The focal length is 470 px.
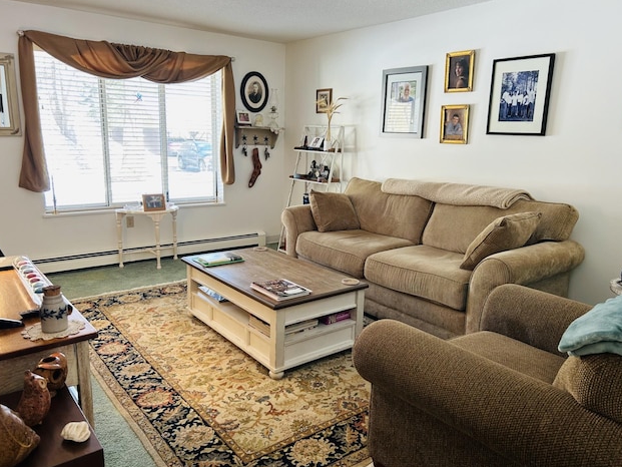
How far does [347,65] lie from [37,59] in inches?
113

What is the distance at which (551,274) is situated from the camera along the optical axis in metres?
2.84

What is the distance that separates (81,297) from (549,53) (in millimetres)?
3942

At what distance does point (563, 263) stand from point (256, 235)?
141 inches

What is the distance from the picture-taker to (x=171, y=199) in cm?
507

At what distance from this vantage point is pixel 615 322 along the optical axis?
1.12 m

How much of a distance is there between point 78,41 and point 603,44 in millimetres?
4146

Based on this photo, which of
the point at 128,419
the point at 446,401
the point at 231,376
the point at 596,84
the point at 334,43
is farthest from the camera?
the point at 334,43

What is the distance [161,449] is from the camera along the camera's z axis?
1.94 metres

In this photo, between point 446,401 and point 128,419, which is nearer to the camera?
point 446,401

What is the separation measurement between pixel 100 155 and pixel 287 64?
2.41 metres

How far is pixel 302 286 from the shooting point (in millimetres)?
2740

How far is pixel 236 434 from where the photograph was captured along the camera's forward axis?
2.06 meters

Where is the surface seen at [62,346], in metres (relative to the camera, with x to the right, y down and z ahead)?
(-0.85, 0.39, 1.61)

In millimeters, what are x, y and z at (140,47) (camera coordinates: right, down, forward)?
(-1635, -1784, 4474)

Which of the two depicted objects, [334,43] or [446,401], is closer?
[446,401]

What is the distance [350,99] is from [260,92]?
121 centimetres

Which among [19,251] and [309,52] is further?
[309,52]

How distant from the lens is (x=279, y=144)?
5739mm

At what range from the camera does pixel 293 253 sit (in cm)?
407

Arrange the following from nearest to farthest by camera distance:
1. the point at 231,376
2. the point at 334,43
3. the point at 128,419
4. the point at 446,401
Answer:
1. the point at 446,401
2. the point at 128,419
3. the point at 231,376
4. the point at 334,43

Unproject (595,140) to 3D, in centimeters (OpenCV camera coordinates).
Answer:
(190, -62, 310)

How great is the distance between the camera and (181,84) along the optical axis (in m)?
4.95
